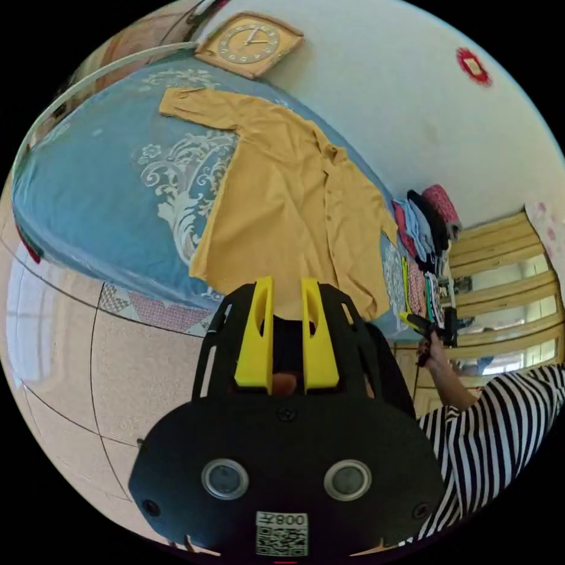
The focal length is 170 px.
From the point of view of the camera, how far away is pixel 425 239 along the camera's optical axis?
813 millimetres

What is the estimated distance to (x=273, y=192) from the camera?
35.9 centimetres

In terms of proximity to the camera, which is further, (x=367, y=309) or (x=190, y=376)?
(x=190, y=376)

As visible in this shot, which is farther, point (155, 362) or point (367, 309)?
point (155, 362)

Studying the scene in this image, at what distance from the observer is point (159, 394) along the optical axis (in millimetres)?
573

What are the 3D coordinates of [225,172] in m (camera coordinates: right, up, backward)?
(-0.120, 0.230, -0.304)

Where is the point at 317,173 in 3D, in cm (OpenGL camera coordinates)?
(11.4, 36.0, -48.9)

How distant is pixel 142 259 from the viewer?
209 mm

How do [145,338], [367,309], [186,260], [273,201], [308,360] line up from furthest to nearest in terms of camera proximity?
1. [145,338]
2. [367,309]
3. [273,201]
4. [186,260]
5. [308,360]

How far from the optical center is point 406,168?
820mm

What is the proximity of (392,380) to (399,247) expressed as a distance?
756mm

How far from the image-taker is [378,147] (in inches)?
30.24

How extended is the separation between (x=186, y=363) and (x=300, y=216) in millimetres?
784

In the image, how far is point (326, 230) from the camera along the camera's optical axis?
0.45 metres

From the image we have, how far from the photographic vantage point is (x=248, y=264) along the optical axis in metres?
0.30

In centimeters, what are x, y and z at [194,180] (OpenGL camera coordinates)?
(-16.6, 19.1, -26.3)

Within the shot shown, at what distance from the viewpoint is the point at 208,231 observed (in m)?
0.25

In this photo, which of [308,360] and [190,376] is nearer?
[308,360]

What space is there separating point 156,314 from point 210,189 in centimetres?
64.4

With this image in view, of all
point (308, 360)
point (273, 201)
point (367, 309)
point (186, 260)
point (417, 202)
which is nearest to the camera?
point (308, 360)

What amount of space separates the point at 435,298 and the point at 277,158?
48.09 inches

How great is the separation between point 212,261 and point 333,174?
1.830ft

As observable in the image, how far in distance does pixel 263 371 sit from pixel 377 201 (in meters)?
0.97
